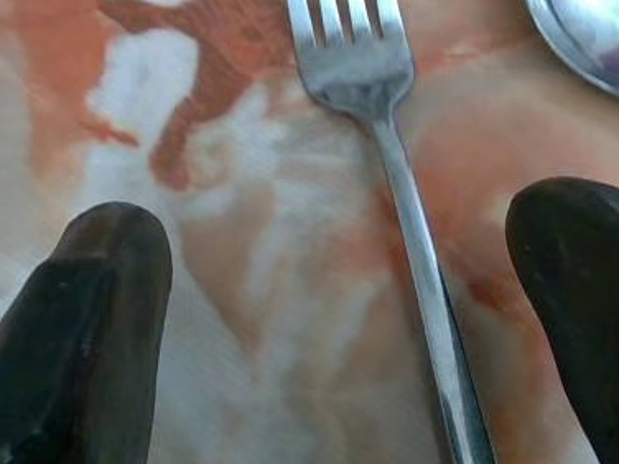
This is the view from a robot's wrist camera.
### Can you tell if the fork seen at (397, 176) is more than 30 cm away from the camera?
No

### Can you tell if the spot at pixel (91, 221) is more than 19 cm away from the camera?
No

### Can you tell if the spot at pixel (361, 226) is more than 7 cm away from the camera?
Yes

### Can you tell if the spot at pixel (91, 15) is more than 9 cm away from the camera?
Yes

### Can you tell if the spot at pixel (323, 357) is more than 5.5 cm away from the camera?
Yes

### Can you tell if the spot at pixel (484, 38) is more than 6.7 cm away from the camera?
Yes

